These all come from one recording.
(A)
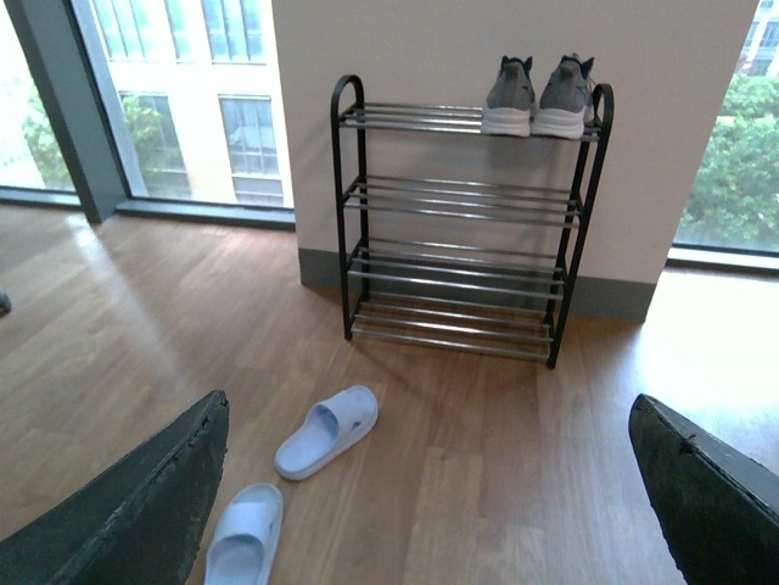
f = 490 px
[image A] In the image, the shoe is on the right.
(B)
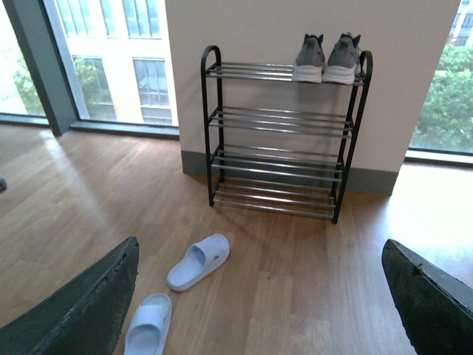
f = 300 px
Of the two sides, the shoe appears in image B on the right.
